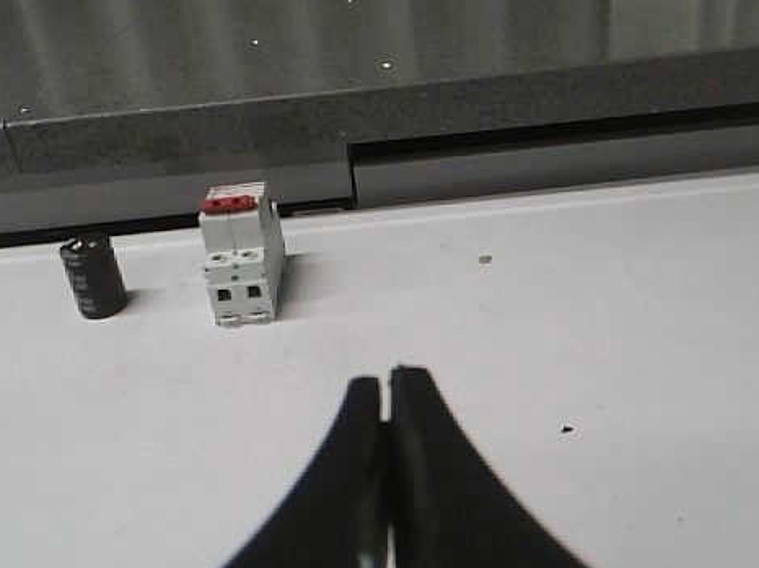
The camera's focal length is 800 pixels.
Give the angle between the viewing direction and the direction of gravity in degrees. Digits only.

58

